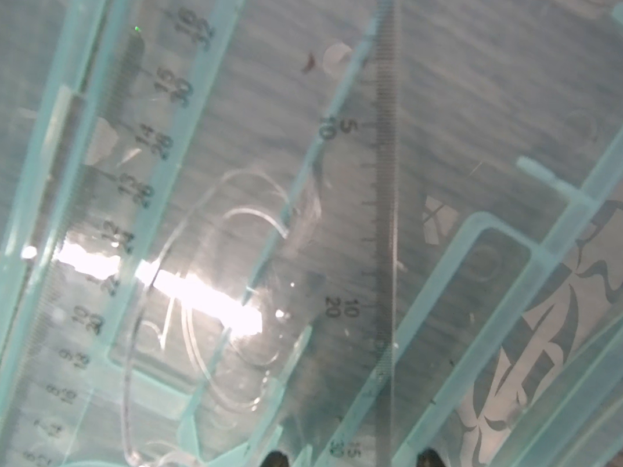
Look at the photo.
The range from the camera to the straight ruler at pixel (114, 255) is 9.5cm.
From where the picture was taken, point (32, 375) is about 10.8cm away.
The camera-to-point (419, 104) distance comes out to 7.7cm.
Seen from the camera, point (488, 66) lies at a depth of 7.3cm.
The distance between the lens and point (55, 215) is 9.5cm.
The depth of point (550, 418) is 8.8cm.
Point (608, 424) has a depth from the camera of 8.6cm.
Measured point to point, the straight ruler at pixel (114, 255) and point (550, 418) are 11.0cm apart.
